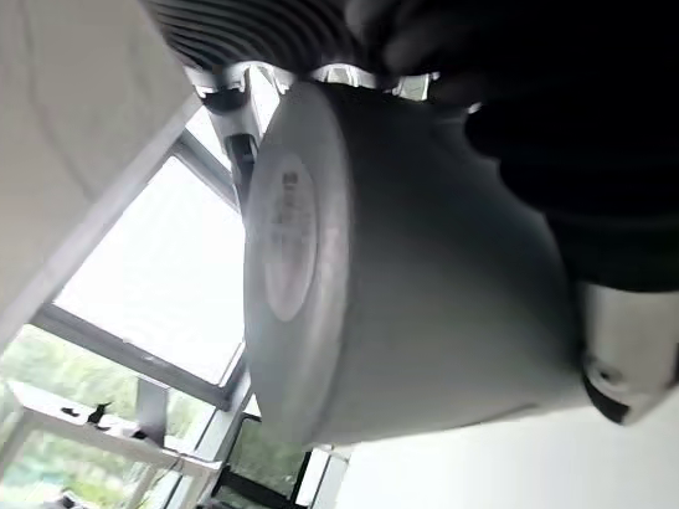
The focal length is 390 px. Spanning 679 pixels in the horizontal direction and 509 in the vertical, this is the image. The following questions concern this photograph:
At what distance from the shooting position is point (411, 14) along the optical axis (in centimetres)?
6.1

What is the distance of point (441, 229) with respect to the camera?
0.073 m

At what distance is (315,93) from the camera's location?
8.0 cm

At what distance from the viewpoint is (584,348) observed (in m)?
0.089

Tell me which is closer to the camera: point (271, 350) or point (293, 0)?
point (293, 0)

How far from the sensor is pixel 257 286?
10.3 centimetres

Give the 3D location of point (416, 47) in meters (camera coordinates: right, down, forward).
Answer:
(0.013, -0.034, 0.064)

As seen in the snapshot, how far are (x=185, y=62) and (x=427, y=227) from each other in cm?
7.0

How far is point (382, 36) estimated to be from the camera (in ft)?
0.218

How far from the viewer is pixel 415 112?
3.21 inches

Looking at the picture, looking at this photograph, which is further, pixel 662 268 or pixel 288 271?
pixel 288 271

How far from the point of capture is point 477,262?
0.074 meters

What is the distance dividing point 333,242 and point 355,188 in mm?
12

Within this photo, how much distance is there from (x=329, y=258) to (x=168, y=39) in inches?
2.37

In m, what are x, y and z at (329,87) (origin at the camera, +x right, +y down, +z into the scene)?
(-0.002, -0.034, 0.079)

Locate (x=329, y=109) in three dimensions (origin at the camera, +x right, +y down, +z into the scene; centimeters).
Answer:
(-0.2, -2.8, 7.6)

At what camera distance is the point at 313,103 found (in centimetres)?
8.1

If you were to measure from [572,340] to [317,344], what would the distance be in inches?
2.40

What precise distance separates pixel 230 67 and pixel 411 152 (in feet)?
0.170

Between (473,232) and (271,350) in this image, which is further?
(271,350)
